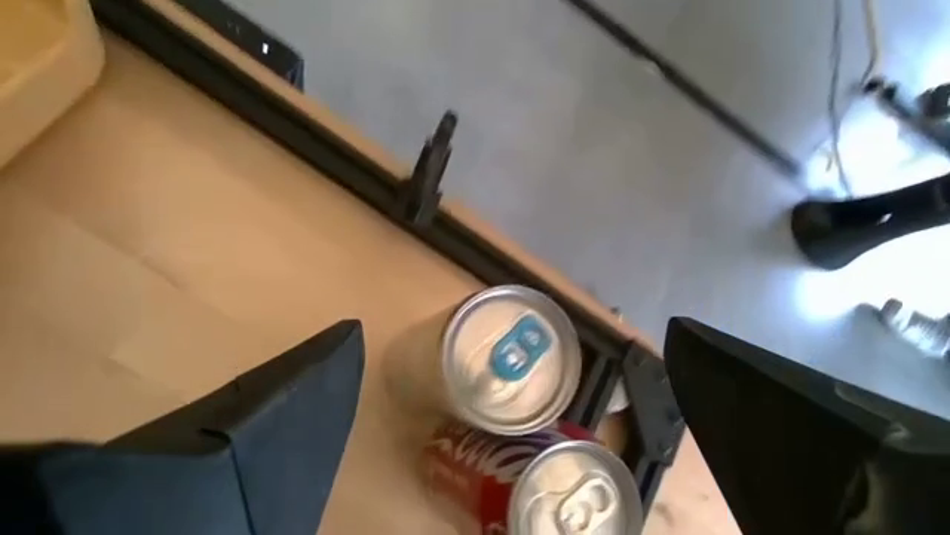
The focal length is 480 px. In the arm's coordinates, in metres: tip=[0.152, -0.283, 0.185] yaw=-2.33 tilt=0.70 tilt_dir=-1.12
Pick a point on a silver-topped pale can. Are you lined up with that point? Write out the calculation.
Silver-topped pale can: at (509, 357)
Spot straight below the gripper: (447, 371)
Offset right in the image ≈ 0.023 m
Offset up in the image ≈ 0.006 m
Image right, in the arm's axes = (cos(yaw), sin(yaw)) = (cos(-2.33), sin(-2.33)) = (-0.688, -0.725)
Image up, in the arm's axes = (-sin(yaw), cos(yaw)) = (0.725, -0.688)
Move = offset right × image right + offset up × image up = 0.023 × (-0.688, -0.725) + 0.006 × (0.725, -0.688) = (-0.011, -0.021) m
Target = tip + move = (0.152, -0.283) + (-0.011, -0.021) = (0.141, -0.304) m
Length of the move = √((-0.011)² + (-0.021)²) = 0.024 m
Lined up (within 0.02 m)? 0.024 ≥ 0.02, so no
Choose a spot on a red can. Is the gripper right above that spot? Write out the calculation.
Red can: at (572, 498)
Spot straight below the gripper: (447, 371)
Offset right in the image ≈ 0.050 m
Offset up in the image ≈ -0.045 m
Image right, in the arm's axes = (cos(yaw), sin(yaw)) = (cos(-2.33), sin(-2.33)) = (-0.688, -0.725)
Image up, in the arm's axes = (-sin(yaw), cos(yaw)) = (0.725, -0.688)
Move = offset right × image right + offset up × image up = 0.050 × (-0.688, -0.725) + (-0.045) × (0.725, -0.688) = (-0.067, -0.005) m
Target = tip + move = (0.152, -0.283) + (-0.067, -0.005) = (0.085, -0.288) m
Length of the move = √((-0.067)² + (-0.005)²) = 0.067 m
Lined up (within 0.02 m)? 0.067 ≥ 0.02, so no
